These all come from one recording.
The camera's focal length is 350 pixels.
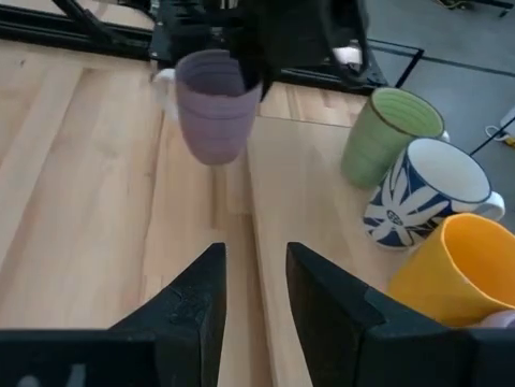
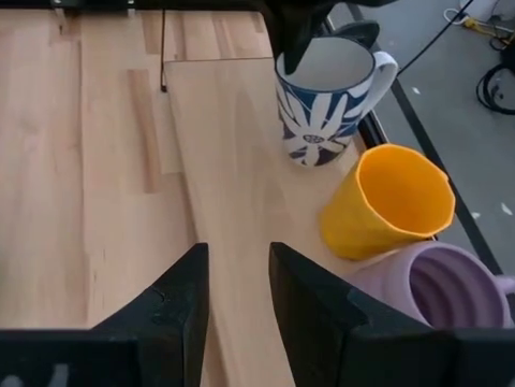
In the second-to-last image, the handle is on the right.
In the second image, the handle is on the right.
